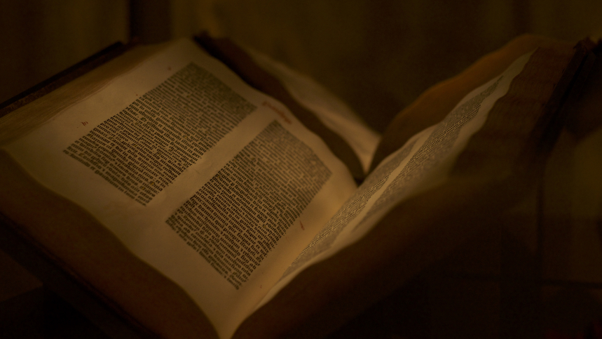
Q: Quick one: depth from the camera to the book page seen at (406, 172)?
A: 52.3 centimeters
